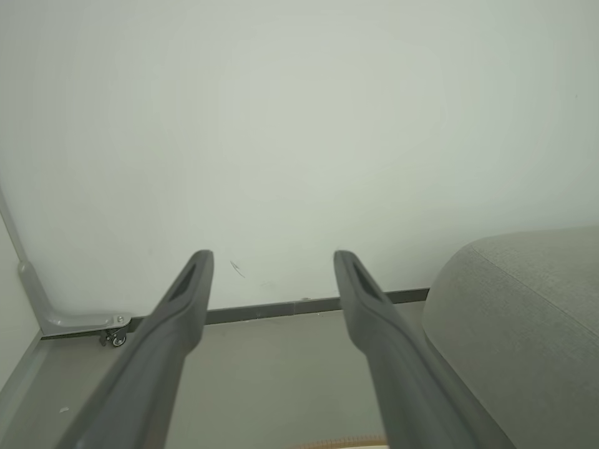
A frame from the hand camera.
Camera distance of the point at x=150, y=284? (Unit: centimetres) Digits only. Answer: 77
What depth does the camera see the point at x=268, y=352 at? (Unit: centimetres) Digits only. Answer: 78
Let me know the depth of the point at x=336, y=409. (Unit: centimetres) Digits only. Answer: 64
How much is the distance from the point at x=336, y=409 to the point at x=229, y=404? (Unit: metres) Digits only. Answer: 0.24
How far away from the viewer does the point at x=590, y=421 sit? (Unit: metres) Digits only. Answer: 0.37
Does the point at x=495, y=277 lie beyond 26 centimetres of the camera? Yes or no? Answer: Yes
